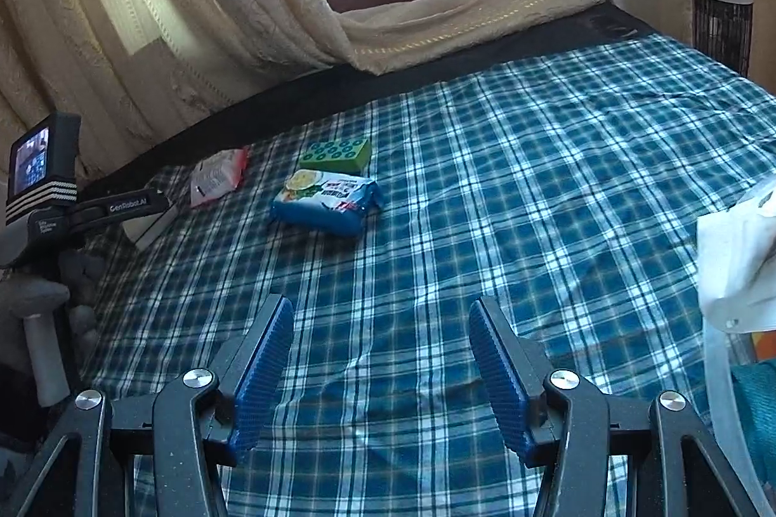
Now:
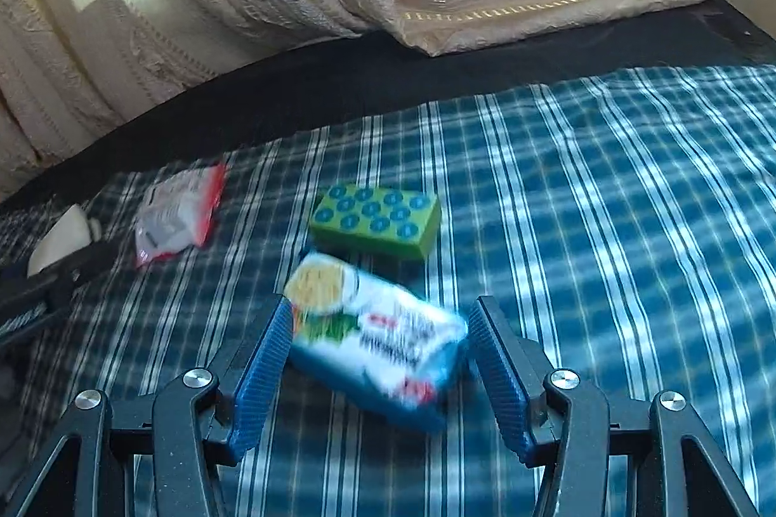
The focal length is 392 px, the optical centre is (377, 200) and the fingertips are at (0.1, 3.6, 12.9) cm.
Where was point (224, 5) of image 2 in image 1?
[242, 51]
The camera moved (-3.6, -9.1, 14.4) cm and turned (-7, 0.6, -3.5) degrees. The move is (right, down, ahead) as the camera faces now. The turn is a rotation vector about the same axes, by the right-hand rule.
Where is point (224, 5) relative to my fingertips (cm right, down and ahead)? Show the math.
Same point in image 1: (242, 51)
Lens distortion: too large to triangulate
Depth ≈ 26.6 cm
Right of the camera ≈ -12.2 cm
Down from the camera ≈ -15.5 cm
From the fingertips = (right, down, depth) - fingertips = (-12.2, -15.5, 26.6) - (0.1, 3.6, 12.9) = (-12.3, -19.1, 13.7) cm
Between the fingers? no
